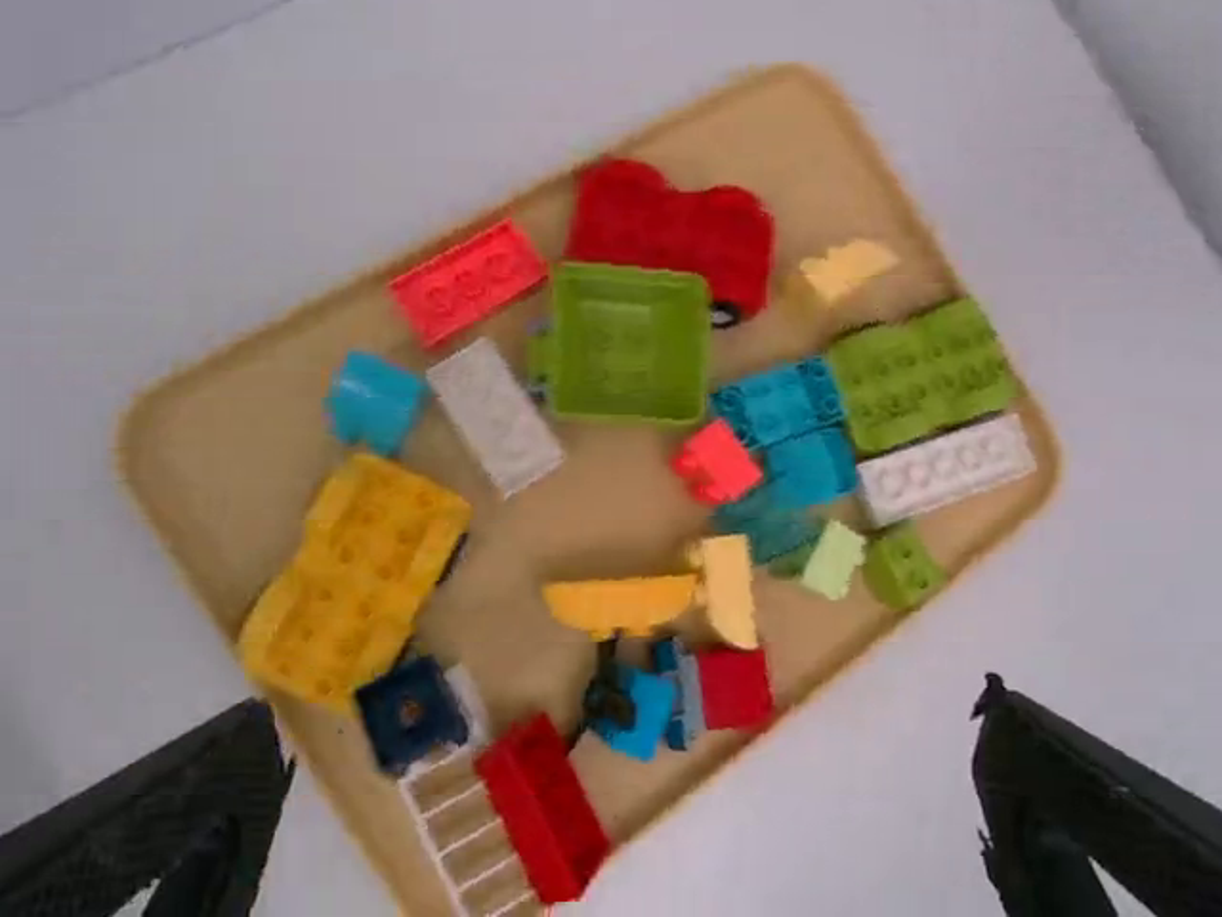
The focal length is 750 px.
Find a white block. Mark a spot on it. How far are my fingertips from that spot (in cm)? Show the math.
Where the fingertips would meet: at (631, 736), depth ≈ 9.5 cm
White block: at (919, 478), depth ≈ 36.1 cm
Ahead = object depth - fingertip depth = 36.1 - 9.5 = 26.6 cm
Right of the fingertips ≈ 14.1 cm
Down from the fingertips ≈ -2.8 cm
Straight-line distance = √(ahead² + right² + down²) = √(26.6² + 14.1² + (-2.8)²) = 30.2 cm
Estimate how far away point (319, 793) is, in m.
0.296
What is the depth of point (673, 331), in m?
0.315
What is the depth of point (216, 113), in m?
0.329
